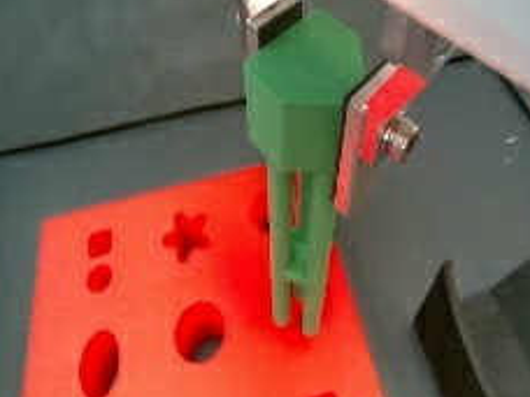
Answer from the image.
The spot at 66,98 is 3.1 cm above the work surface.
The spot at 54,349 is 4.9 cm above the work surface.
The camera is 29.0 cm above the work surface.
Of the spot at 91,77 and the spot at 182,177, the spot at 182,177 is lower.
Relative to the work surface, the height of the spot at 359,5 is 5.6 cm.
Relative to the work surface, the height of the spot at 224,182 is 5.0 cm.
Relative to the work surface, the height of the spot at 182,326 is 4.1 cm.
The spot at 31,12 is 8.2 cm above the work surface.
